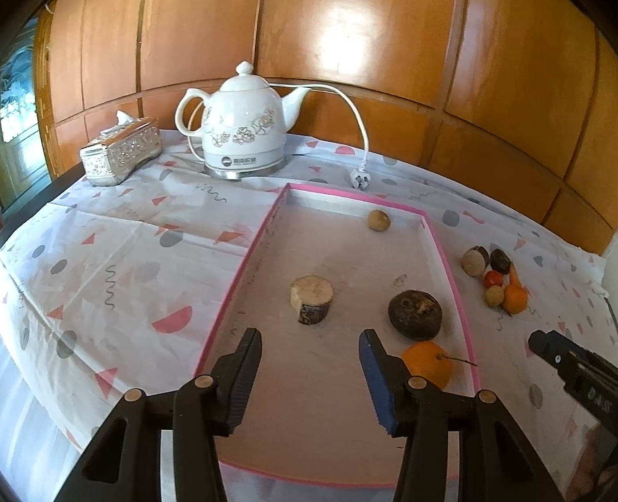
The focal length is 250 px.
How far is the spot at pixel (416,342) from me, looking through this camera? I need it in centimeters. Approximately 18 cm.
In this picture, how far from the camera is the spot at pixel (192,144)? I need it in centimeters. Somewhere near 44 cm.
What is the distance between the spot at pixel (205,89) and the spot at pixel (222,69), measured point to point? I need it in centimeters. Roughly 7 cm in a straight line.
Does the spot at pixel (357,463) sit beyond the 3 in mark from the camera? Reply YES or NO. YES
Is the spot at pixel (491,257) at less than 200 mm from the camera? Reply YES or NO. NO
